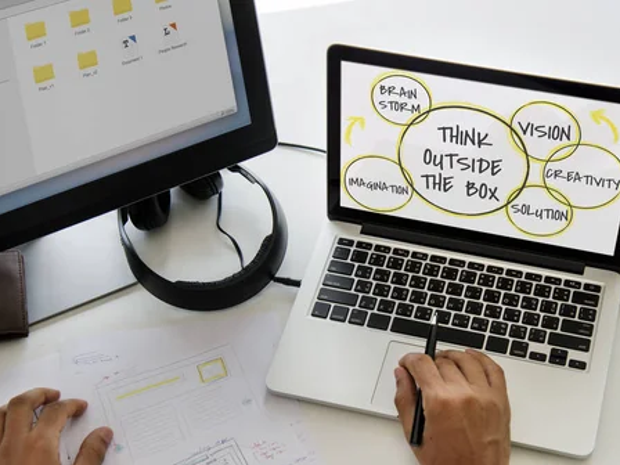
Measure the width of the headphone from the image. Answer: 0.5 ft
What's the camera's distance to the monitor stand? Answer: 4.4 ft
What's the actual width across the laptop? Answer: 1.0 ft
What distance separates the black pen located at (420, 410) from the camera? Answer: 3.9 ft
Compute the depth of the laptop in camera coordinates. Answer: 4.3 ft
